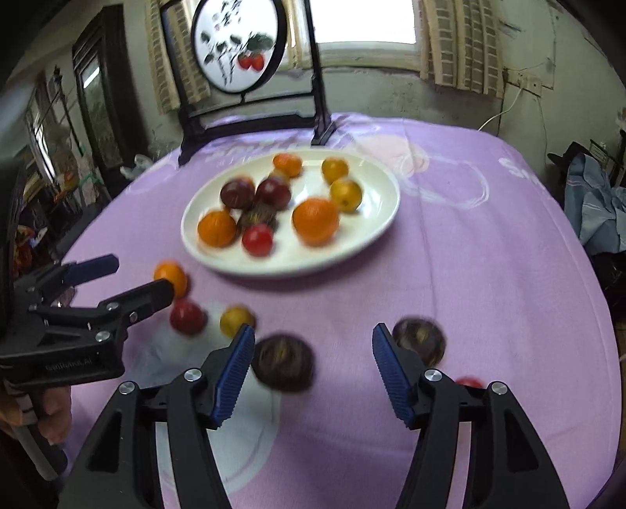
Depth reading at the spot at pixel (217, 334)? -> I'd say 189 mm.
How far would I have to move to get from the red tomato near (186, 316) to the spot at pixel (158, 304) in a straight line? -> Estimated: 62 mm.
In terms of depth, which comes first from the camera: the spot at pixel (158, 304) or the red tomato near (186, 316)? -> the spot at pixel (158, 304)
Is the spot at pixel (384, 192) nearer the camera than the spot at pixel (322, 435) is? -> No
